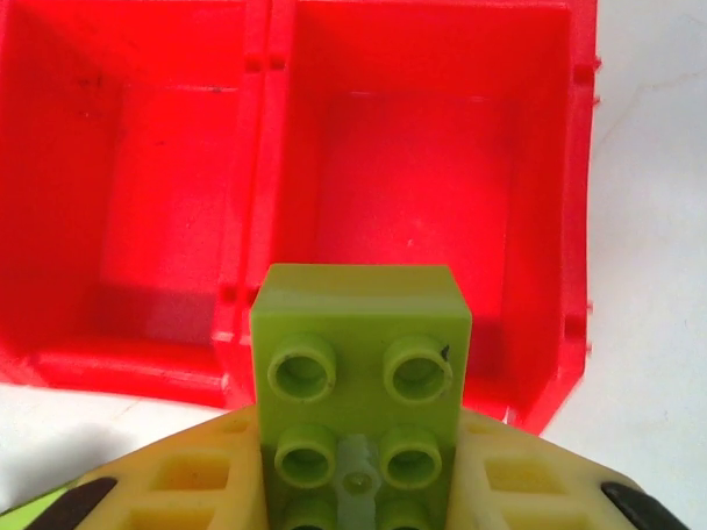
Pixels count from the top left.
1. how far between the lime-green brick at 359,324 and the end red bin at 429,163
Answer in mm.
187 millimeters.
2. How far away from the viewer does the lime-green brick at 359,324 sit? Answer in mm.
66 millimeters.
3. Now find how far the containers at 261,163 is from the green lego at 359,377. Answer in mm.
119 millimeters.
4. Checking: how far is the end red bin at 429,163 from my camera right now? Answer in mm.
238 millimeters.
